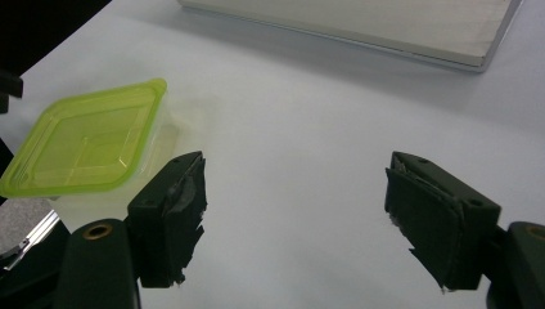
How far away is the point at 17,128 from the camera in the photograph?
1.240 feet

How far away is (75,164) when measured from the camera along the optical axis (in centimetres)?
23.9

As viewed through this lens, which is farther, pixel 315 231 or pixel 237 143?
pixel 237 143

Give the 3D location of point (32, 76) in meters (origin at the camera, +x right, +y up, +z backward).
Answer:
(-0.381, 0.123, -0.441)

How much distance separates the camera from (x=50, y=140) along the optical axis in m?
0.27

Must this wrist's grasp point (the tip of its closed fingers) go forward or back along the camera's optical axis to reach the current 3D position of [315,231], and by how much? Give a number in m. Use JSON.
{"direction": "forward", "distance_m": 0.084}

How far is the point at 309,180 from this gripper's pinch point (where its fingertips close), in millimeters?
108

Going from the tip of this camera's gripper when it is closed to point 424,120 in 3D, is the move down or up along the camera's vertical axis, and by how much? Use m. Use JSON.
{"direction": "up", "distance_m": 0.033}

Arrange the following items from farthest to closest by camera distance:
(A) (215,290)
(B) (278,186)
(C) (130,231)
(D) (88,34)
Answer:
(D) (88,34) > (B) (278,186) > (A) (215,290) > (C) (130,231)

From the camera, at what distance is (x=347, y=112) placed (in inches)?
9.39

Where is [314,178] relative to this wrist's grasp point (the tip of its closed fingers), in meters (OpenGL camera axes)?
(0.024, -0.012, -0.105)

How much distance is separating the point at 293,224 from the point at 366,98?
124 millimetres

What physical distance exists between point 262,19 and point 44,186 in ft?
0.91

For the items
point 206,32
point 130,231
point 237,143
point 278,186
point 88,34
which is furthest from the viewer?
point 88,34

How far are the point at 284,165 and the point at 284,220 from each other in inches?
1.83

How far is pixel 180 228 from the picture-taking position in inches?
3.00

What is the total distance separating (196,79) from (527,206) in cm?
31.0

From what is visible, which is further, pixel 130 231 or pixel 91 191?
pixel 91 191

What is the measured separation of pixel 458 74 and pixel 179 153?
0.25 metres

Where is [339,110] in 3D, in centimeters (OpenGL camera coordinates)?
(5.9, 3.8, -24.2)

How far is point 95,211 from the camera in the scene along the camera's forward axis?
264 mm

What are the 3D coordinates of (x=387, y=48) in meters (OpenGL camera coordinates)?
(0.105, 0.096, -0.254)

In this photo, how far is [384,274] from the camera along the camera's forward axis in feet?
0.56

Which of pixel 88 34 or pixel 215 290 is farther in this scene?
pixel 88 34

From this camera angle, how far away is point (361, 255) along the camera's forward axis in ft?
0.59

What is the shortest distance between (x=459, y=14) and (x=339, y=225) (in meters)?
0.21

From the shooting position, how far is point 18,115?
1.293ft
